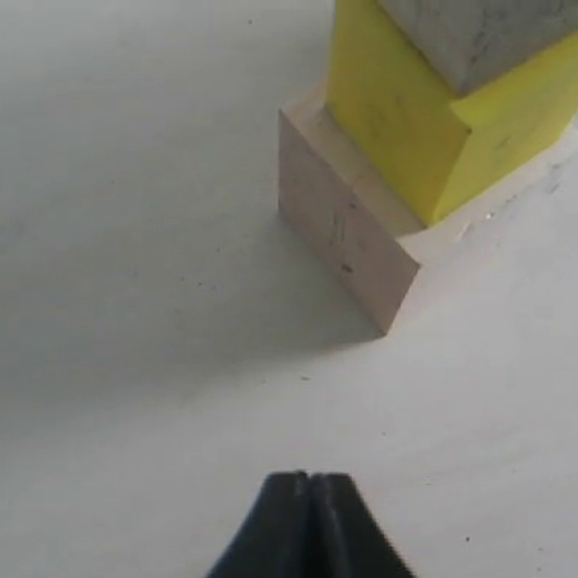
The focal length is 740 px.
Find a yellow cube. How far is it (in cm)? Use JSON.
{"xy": [440, 147], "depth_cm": 21.5}
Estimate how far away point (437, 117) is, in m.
0.21
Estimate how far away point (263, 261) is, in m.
0.33
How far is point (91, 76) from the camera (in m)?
0.36
